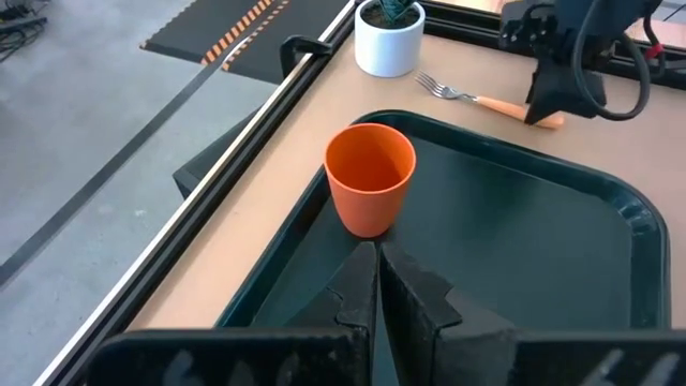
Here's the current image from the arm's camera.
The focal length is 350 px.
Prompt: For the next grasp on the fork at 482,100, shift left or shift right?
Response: right

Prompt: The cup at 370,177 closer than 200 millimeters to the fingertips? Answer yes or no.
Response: no

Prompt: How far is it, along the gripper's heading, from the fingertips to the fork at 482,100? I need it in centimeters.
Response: 40 centimeters

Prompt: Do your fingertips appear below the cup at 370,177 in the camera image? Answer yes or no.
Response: yes

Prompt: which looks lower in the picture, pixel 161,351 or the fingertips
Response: pixel 161,351

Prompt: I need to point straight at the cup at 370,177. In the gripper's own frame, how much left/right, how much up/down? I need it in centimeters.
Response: right 1 centimeter, then down 5 centimeters

